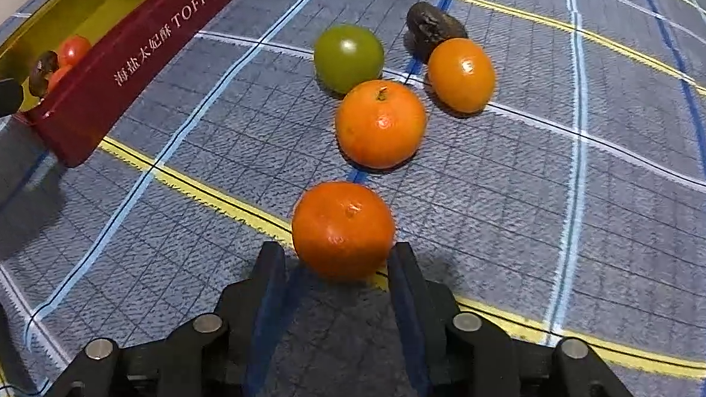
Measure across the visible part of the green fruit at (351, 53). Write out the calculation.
True size ≈ 3.7 cm
Edge pixels: (315, 73), (379, 39)
Size in pixels = √((379 - 315)² + (73 - 39)²) = 72 px
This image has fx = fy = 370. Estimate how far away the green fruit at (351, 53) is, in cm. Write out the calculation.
Depth = focal length × true size / size in pixels = 370 × 3.7 / 72 = 19.0 cm
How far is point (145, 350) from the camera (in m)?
0.069
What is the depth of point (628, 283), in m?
0.121
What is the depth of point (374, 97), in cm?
15.5
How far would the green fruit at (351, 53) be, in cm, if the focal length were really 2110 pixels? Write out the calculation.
Depth = focal length × true size / size in pixels = 2110 × 3.7 / 72 = 108.4 cm
